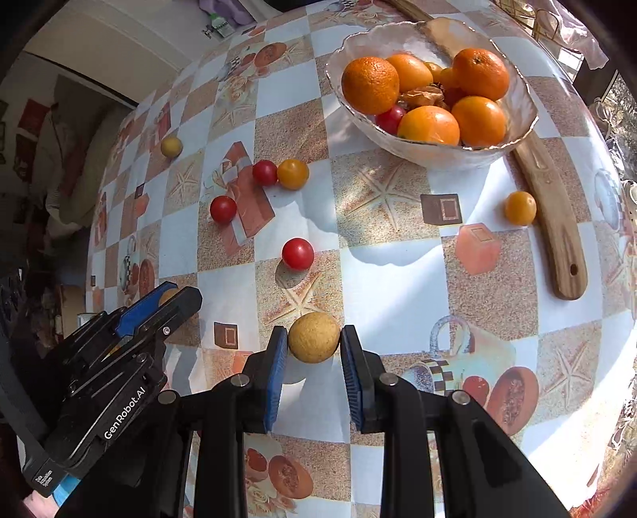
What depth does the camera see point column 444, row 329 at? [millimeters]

123

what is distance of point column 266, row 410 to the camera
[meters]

0.064

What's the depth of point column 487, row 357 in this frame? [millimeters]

110

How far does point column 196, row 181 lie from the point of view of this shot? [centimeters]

20.9

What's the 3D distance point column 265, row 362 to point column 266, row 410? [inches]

0.9

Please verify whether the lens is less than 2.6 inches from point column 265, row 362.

No.

